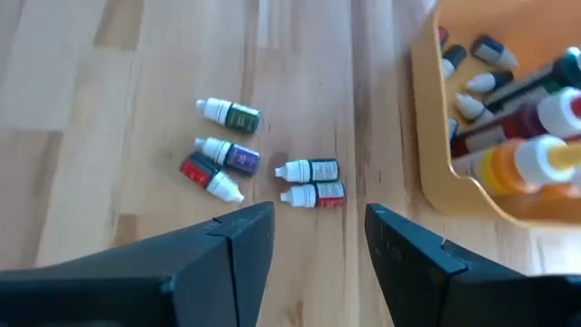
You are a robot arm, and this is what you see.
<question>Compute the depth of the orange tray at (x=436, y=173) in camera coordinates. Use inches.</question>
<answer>8.7 inches</answer>
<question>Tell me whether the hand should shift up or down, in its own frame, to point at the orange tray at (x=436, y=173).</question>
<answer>down</answer>
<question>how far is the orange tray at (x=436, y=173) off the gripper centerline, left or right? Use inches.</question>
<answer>3.7 inches to the right</answer>
